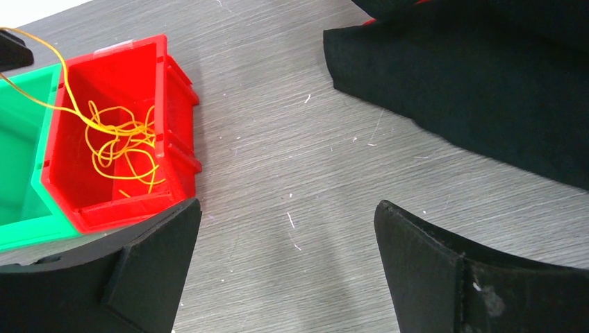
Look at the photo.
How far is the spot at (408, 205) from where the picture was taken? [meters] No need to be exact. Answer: 0.27m
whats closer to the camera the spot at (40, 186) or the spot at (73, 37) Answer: the spot at (40, 186)
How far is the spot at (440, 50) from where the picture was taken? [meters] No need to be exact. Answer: 0.27m
